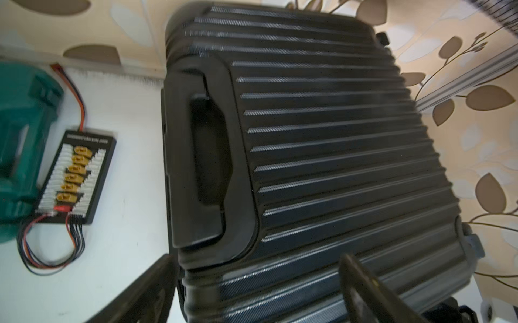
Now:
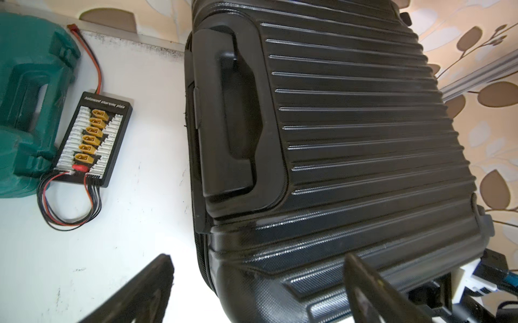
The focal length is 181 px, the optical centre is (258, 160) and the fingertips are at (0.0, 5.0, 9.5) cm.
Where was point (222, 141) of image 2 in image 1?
[191, 187]
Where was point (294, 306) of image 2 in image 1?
out of view
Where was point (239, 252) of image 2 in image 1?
[210, 308]
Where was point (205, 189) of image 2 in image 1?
[174, 240]
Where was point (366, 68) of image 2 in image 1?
[341, 97]
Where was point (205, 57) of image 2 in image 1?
[175, 102]
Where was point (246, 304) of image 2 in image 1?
out of view
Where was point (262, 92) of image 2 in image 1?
[233, 134]
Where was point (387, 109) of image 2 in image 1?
[364, 137]
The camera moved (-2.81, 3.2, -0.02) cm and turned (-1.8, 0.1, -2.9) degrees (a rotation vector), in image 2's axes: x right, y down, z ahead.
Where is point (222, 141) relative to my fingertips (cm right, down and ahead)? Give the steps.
Match in image 1: (191, 187)
Lens distortion: small
Without the rotation = (191, 187) rotated by (1.8, -0.1, 2.9) degrees = (190, 178)
Disparity in y = 178 - 141 = 37 px
Pixels from centre = 178 - 160 = 18 px
Depth = (focal length * move down - pixels from centre * move ahead) / disparity = (181 * 3.2 - 18 * (-0.02)) / 37 = (579.2 - (-0.36)) / 37 = 579.56 / 37 = 15.7 cm
Right of the camera = (x - centre x) * depth / focal length = (222 - 258) * 15.7 / 181 = -3.1 cm
Down from the camera = (y - centre y) * depth / focal length = (141 - 160) * 15.7 / 181 = -1.6 cm
From the fingertips = (right, down, depth) - fingertips = (-3.1, -1.6, 15.7) - (0.0, 5.0, 9.5) = (-3.1, -6.6, 6.2) cm
Would the fingertips close on that exact spot? no
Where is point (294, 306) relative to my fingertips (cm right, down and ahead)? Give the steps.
Match in image 1: out of view, so can't triangulate
Estimated depth: about 12.8 cm
Right of the camera: about 2.5 cm
Down from the camera: about 9.7 cm
From the fingertips = (right, down, depth) - fingertips = (2.5, 9.7, 12.8) - (0.0, 5.0, 9.5) = (2.5, 4.7, 3.3) cm
Would the fingertips close on that exact spot? no
